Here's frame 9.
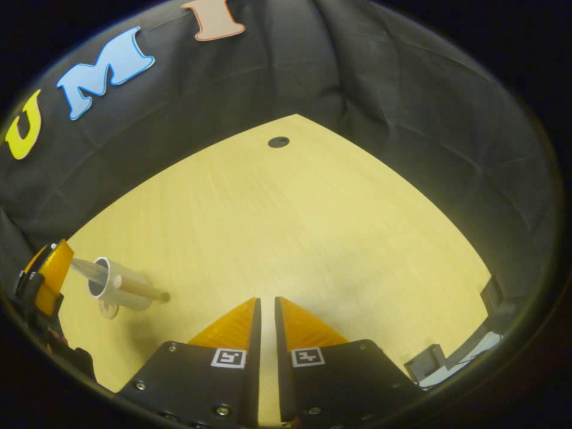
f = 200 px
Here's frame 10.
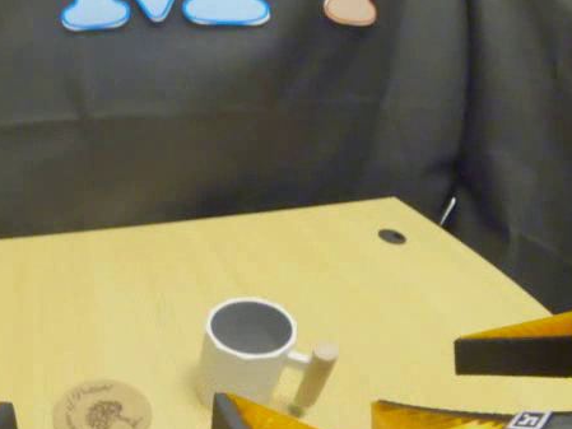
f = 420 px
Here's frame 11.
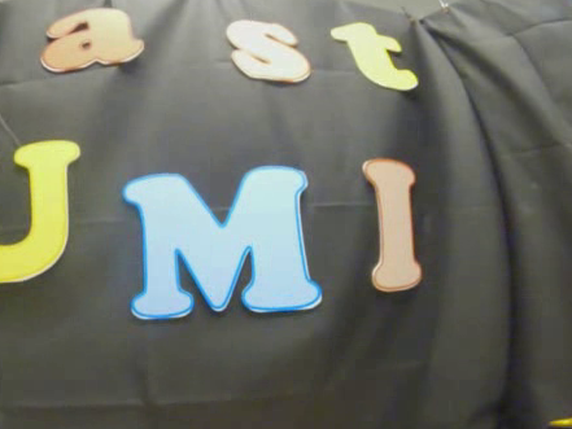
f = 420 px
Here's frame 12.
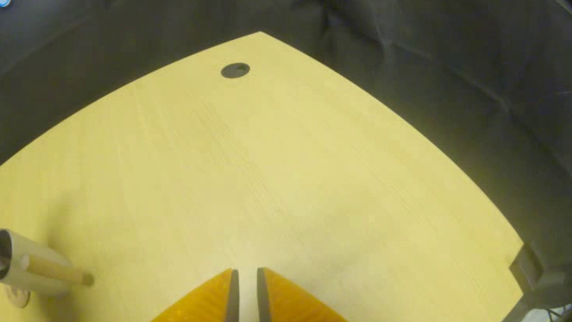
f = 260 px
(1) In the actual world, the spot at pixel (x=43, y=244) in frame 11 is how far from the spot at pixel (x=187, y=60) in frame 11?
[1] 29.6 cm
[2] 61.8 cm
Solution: 2
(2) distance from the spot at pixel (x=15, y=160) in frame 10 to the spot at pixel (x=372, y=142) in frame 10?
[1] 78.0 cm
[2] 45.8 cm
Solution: 1
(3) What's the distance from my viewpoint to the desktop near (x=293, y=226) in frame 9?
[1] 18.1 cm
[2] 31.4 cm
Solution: 2
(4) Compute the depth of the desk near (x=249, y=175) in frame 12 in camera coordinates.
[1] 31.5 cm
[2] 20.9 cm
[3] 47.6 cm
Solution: 1
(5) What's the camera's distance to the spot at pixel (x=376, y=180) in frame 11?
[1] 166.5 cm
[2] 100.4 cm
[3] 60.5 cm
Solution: 2
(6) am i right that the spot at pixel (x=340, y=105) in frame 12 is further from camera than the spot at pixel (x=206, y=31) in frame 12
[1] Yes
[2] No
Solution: 2
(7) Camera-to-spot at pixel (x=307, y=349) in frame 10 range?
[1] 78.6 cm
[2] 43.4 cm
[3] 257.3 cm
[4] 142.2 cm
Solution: 2
